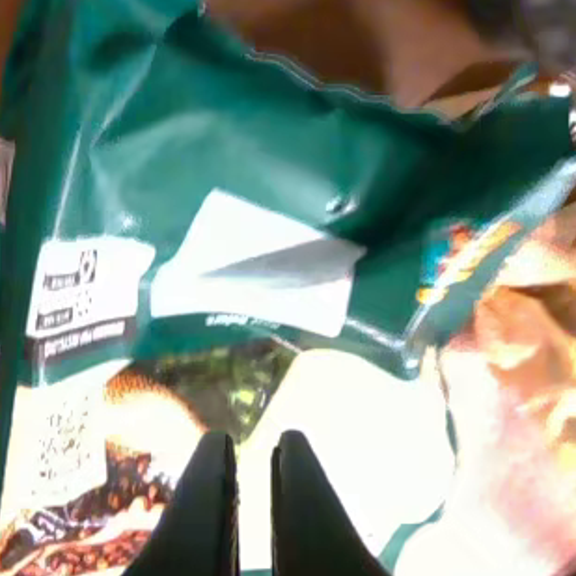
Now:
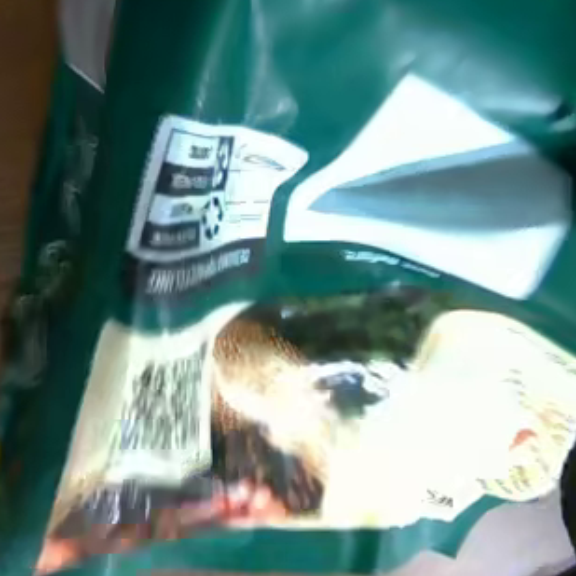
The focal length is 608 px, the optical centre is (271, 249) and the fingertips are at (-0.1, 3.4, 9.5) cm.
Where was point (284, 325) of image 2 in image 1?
[161, 376]
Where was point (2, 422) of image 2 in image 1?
out of view
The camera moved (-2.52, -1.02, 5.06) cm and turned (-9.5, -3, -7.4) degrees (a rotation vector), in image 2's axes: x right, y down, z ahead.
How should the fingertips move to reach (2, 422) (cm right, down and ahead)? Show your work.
Same point in image 1: out of view, so can't triangulate
Depth by eye ~ 18.2 cm
Right of the camera = (x - centre x) * depth / focal length = (2 - 271) * 18.2 / 608 = -8.1 cm
Down from the camera = (y - centre y) * depth / focal length = (422 - 249) * 18.2 / 608 = 5.2 cm
From the fingertips = (right, down, depth) - fingertips = (-8.1, 5.2, 18.2) - (-0.1, 3.4, 9.5) = (-8.0, 1.8, 8.7) cm
If I closed now, would that point be between the fingertips? no
